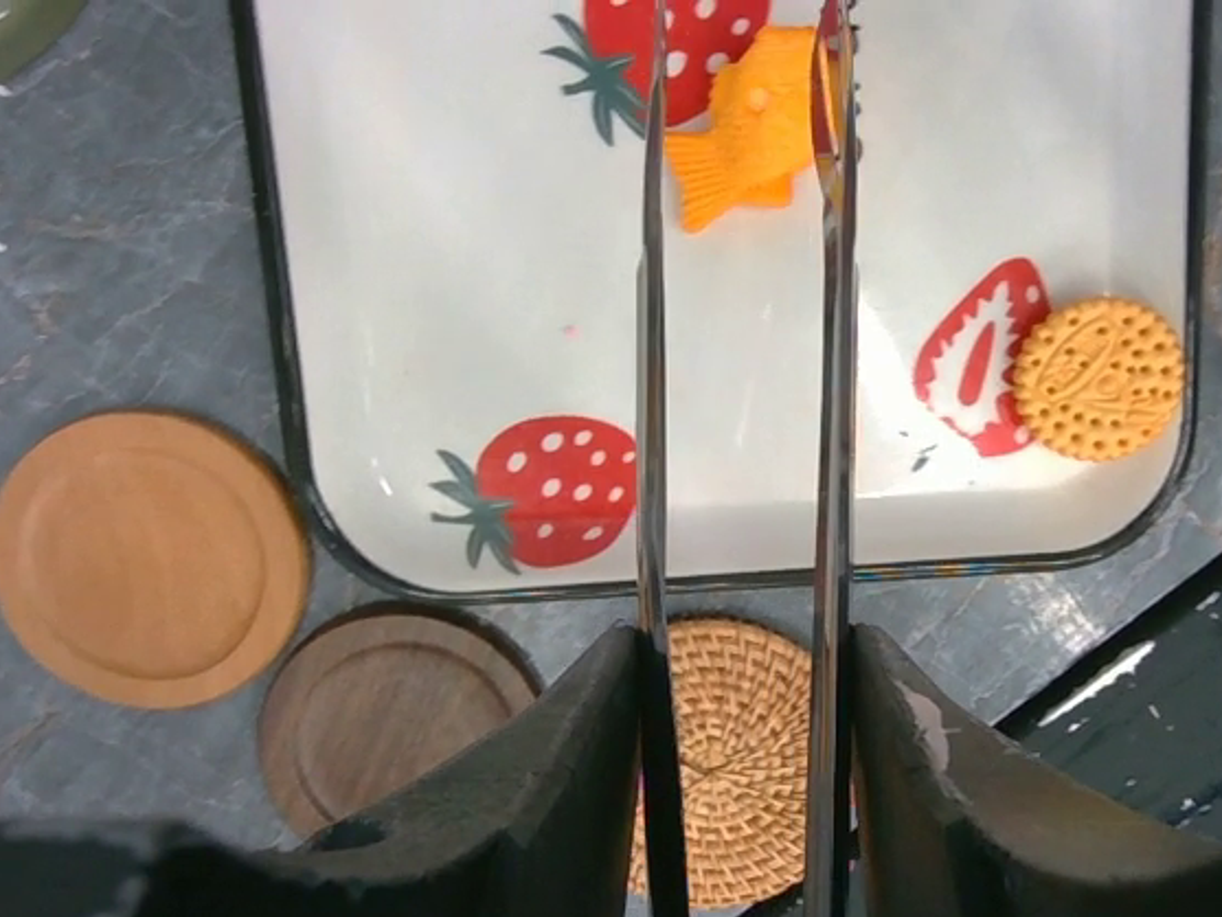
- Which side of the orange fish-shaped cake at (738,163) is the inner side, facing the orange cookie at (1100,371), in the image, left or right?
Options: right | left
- right
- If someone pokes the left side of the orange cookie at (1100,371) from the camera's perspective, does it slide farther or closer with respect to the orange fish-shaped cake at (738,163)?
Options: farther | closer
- farther
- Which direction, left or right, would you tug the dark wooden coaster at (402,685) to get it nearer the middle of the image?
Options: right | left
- right
